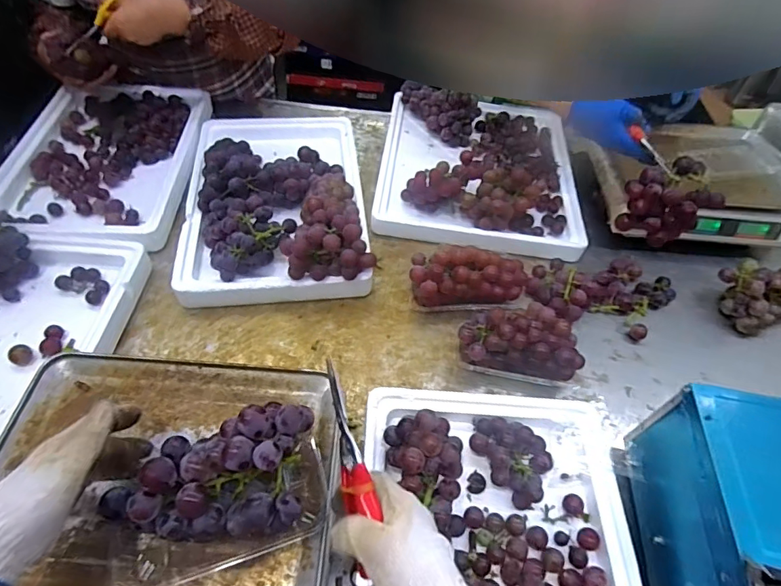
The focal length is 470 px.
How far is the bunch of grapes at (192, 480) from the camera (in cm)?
42.2
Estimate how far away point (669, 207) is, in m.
0.662
